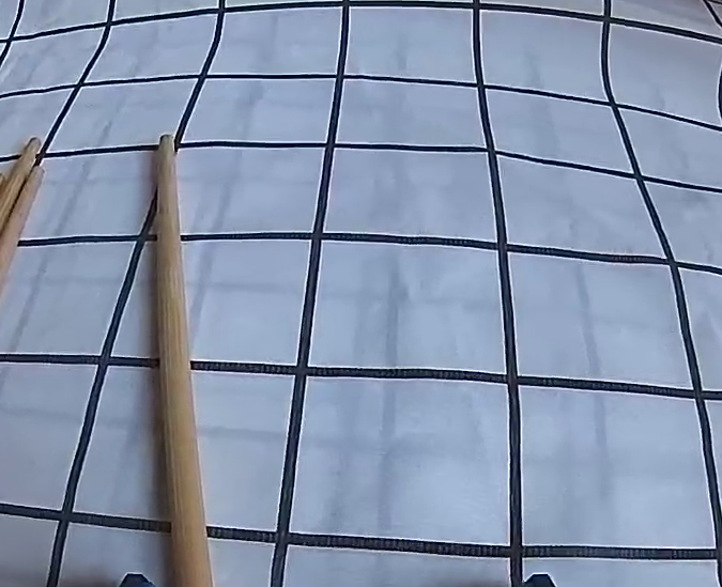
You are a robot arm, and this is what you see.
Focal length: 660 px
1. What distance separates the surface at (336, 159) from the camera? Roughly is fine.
Approximately 188 mm
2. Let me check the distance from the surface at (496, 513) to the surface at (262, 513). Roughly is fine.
Approximately 47 mm
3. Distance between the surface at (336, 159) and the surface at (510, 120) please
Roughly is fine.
Approximately 59 mm
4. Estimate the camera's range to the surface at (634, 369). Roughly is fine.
Approximately 144 mm
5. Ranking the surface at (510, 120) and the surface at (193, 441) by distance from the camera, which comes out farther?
The surface at (510, 120)
